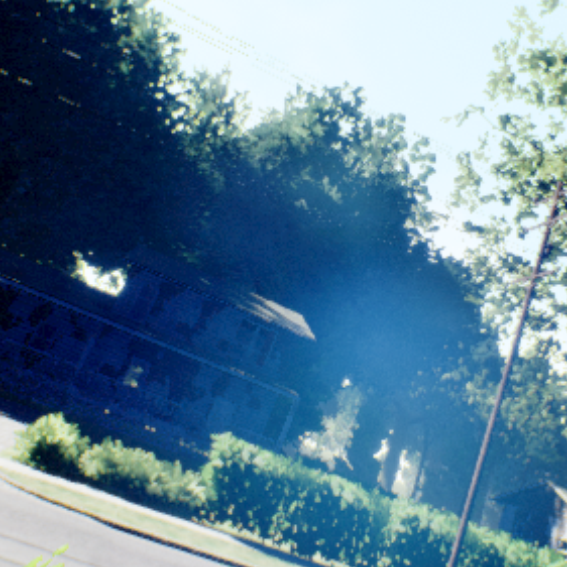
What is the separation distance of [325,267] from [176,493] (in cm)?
4056

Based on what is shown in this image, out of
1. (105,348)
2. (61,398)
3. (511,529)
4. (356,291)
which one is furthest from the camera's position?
(356,291)

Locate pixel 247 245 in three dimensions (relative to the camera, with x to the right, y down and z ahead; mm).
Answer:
(-3061, -3805, 62751)

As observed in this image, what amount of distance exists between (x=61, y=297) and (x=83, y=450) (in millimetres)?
14541

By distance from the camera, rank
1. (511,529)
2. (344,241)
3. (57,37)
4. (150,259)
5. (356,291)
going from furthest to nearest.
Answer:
1. (356,291)
2. (344,241)
3. (57,37)
4. (511,529)
5. (150,259)

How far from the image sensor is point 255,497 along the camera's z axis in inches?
691

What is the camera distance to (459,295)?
55.1 m

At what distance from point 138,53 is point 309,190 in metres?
20.7

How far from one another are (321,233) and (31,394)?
1282 inches

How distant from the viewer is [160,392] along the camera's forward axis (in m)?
36.2

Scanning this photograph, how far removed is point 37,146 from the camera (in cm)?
5213

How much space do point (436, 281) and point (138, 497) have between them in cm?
4227

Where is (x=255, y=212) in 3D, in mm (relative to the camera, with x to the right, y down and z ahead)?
(-2237, -6697, 60715)

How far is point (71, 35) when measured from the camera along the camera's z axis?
1833 inches

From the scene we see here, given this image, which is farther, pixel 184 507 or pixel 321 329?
pixel 321 329

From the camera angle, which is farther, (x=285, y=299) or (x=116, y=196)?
(x=285, y=299)

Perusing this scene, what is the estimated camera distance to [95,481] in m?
16.9

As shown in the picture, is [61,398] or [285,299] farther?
[285,299]

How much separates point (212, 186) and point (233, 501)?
47.5 meters

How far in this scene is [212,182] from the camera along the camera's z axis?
62.3 m

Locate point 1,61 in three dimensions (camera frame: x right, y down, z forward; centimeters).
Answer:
(-1797, -1455, 4413)

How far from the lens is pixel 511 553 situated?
18969 millimetres

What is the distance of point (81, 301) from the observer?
34560mm
